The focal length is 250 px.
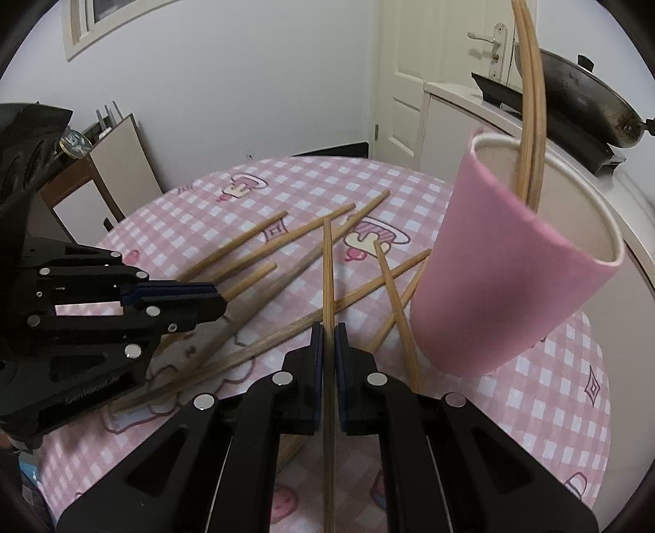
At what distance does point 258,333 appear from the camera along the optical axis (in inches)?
5.87

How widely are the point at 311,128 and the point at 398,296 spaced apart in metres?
1.51

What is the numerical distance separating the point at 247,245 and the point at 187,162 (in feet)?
4.71

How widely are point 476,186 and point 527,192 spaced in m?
0.05

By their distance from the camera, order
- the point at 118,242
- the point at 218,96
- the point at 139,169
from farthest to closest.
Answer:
the point at 218,96, the point at 139,169, the point at 118,242

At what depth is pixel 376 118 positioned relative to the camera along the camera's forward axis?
53.92 inches

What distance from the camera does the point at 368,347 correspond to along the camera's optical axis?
0.457ft

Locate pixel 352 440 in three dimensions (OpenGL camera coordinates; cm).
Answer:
(1.4, -8.9, -10.8)

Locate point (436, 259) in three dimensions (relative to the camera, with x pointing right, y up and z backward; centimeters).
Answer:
(5.2, 0.4, -11.2)

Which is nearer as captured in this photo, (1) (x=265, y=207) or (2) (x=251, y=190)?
(1) (x=265, y=207)

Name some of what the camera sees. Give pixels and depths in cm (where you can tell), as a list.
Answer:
- pan (590, 110)
- cup (503, 287): 6.9 cm

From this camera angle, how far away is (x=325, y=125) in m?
1.40

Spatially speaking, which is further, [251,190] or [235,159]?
[235,159]

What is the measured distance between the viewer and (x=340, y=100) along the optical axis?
4.215 ft

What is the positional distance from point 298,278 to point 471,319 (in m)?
0.12

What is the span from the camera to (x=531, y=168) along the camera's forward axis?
0.08 meters

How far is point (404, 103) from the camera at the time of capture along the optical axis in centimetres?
106.9

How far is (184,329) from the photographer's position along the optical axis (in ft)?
0.37
